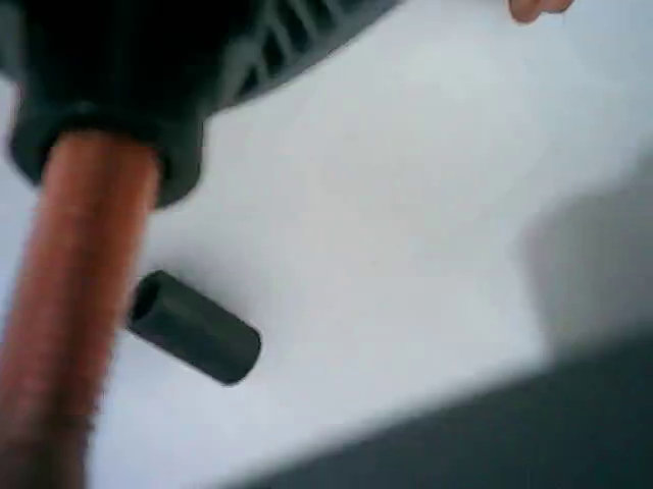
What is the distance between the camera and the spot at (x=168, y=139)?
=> 5.8 centimetres
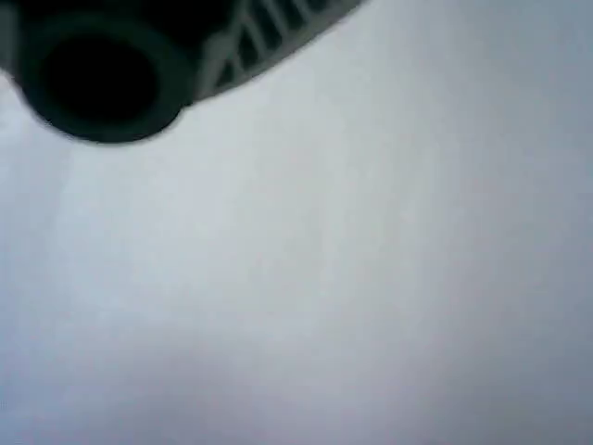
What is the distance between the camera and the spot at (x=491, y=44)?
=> 17.3 centimetres
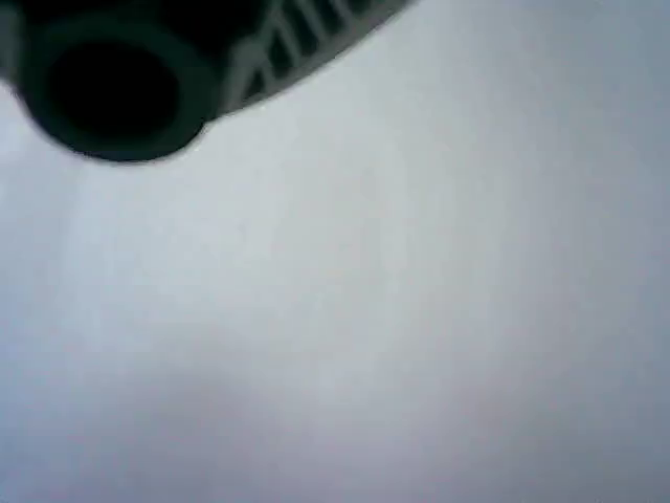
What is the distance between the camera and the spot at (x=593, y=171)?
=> 17.8 centimetres
